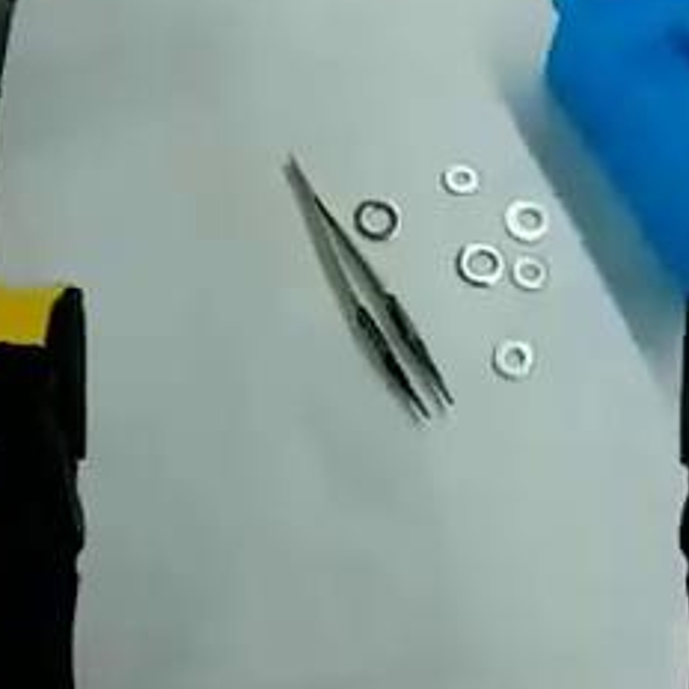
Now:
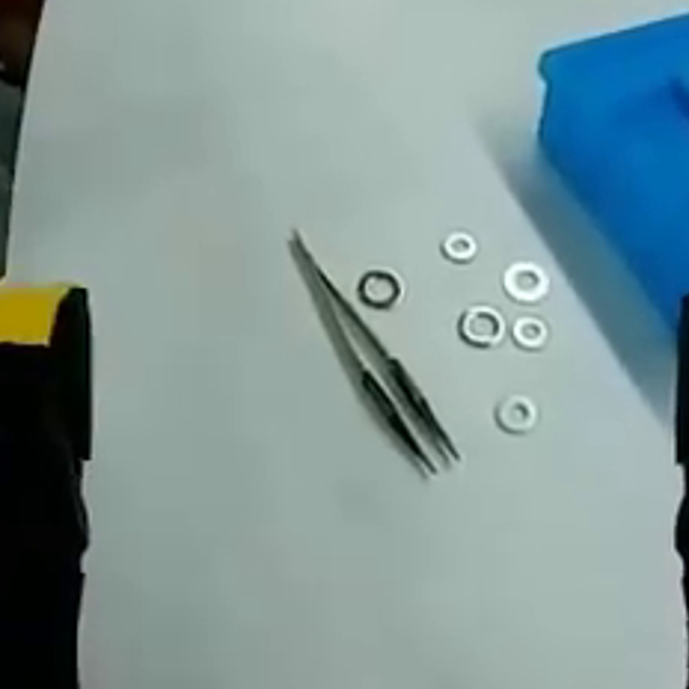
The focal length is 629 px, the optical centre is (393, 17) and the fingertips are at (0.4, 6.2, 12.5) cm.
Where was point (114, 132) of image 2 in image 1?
[108, 53]
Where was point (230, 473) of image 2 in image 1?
[220, 414]
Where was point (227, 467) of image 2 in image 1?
[217, 408]
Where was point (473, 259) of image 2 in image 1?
[474, 193]
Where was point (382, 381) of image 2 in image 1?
[377, 318]
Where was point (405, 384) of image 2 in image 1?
[400, 321]
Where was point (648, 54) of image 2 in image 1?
out of view
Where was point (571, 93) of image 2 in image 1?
[583, 28]
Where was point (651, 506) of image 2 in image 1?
[649, 461]
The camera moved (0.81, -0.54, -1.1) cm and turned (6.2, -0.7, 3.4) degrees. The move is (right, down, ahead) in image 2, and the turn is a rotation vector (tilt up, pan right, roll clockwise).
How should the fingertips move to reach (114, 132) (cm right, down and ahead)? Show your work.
Match in image 1: (108, 53)
Lens distortion: too large to triangulate
Depth by eye ≈ 31.2 cm
Right of the camera ≈ -15.1 cm
Down from the camera ≈ 6.2 cm
Offset = (right, down, depth) - fingertips = (-15.1, 6.2, 31.2) - (0.4, 6.2, 12.5) = (-15.5, 0.0, 18.7) cm
Between the fingers? no
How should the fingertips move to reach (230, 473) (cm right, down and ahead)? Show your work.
Match in image 1: (220, 414)
Lens distortion: too large to triangulate
Depth by eye ≈ 17.3 cm
Right of the camera ≈ -5.7 cm
Down from the camera ≈ 16.1 cm
Offset = (right, down, depth) - fingertips = (-5.7, 16.1, 17.3) - (0.4, 6.2, 12.5) = (-6.1, 9.9, 4.8) cm
Between the fingers? no
